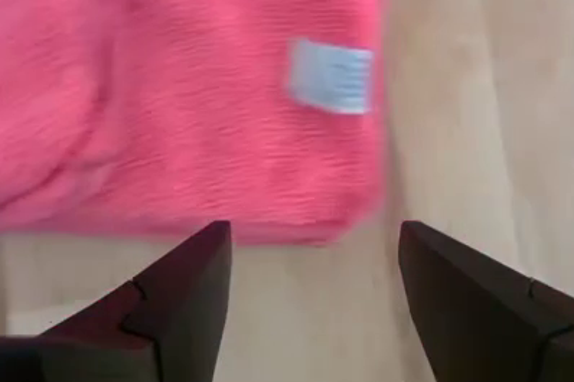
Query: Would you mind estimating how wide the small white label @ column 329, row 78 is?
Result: approximately 2.5 centimetres
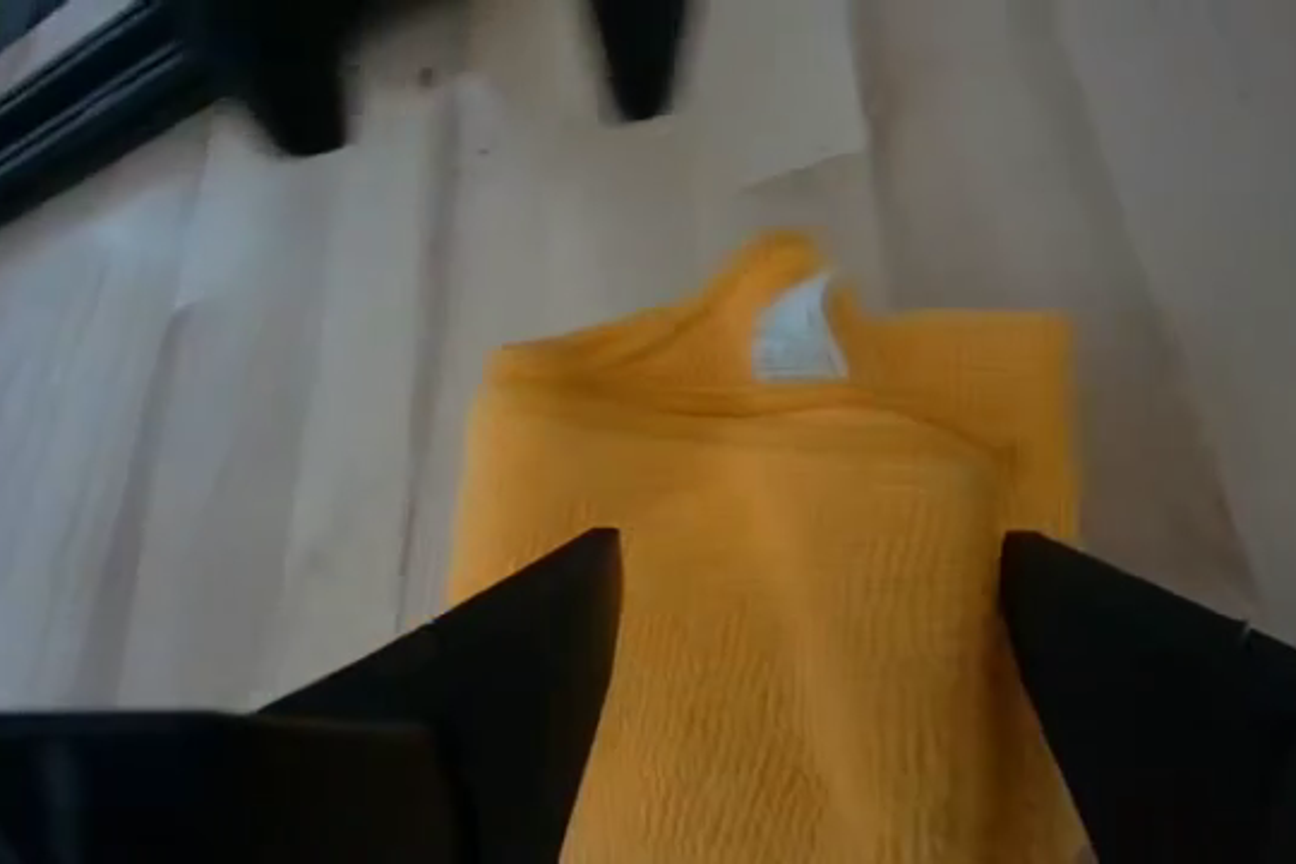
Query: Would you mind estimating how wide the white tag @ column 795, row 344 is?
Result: approximately 1.3 centimetres
